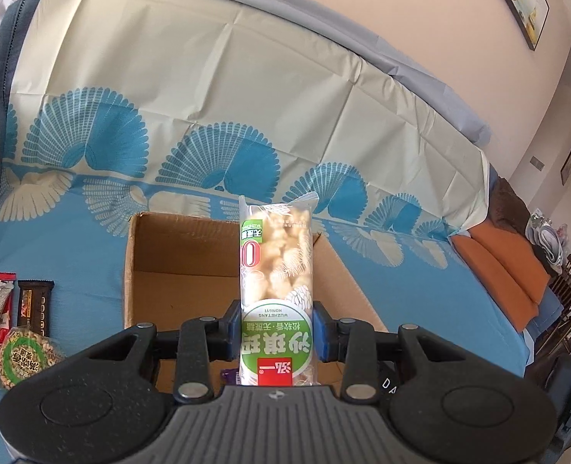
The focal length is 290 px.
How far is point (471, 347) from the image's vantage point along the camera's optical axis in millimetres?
617

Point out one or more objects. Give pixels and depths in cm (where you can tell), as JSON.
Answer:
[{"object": "creased blue cloth", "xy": [421, 289], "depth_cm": 73.2}, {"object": "long clear-wrapped puffed snack", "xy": [273, 284]}, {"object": "box", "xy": [180, 265], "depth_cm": 38.9}]

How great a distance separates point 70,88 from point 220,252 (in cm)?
41.7

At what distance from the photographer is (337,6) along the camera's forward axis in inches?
23.73

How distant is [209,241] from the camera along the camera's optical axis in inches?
14.78

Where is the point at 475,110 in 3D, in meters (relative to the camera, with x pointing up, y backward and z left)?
(0.560, -1.012, -0.871)

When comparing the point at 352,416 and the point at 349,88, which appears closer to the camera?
the point at 352,416

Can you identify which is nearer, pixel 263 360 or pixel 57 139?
pixel 263 360

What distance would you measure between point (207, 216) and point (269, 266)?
447 millimetres

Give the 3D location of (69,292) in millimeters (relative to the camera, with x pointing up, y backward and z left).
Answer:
(-82, -306, 298)

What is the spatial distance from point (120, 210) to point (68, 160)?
0.147m

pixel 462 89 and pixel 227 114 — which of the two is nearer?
pixel 227 114

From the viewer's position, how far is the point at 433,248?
101.6 centimetres

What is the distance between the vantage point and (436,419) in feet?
0.148

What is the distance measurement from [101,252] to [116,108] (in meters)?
0.269

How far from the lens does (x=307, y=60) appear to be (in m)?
0.554

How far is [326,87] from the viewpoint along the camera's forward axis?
60.4cm

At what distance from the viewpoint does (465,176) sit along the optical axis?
1.017 meters
